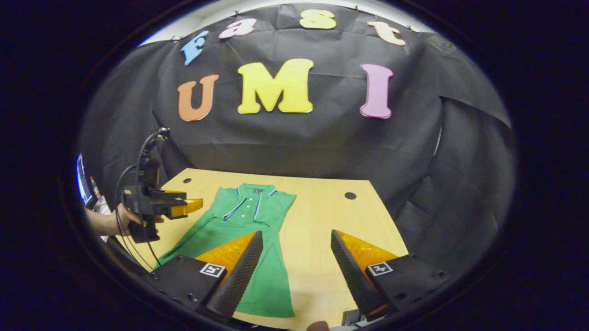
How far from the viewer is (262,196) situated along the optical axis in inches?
22.77

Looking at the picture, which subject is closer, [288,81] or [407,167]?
[288,81]

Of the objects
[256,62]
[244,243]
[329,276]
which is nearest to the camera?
[244,243]

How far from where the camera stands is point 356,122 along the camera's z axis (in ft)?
1.90

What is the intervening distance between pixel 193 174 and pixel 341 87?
3.128 ft

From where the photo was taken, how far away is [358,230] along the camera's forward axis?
1.354 ft

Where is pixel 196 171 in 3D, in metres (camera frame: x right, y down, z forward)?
(-0.620, 0.015, 0.782)

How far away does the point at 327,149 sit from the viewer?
668mm

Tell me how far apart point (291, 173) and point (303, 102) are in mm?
398

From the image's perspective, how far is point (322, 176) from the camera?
0.75m

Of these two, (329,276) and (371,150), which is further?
(371,150)

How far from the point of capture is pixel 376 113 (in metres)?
0.54

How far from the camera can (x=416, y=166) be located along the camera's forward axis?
1.991 feet

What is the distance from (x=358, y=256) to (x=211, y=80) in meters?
0.90

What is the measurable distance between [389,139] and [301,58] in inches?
23.01

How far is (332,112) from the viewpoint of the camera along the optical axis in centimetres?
57.9

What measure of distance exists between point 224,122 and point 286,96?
339 mm

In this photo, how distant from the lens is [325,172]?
0.73 metres

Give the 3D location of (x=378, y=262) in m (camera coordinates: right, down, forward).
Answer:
(0.059, 0.074, 0.070)

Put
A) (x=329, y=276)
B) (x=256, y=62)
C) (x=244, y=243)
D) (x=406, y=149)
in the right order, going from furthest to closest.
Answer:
(x=406, y=149), (x=256, y=62), (x=329, y=276), (x=244, y=243)

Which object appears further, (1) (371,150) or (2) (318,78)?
(1) (371,150)

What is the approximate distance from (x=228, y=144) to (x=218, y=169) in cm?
20.4

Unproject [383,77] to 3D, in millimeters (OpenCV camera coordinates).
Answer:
(396, -471, 442)
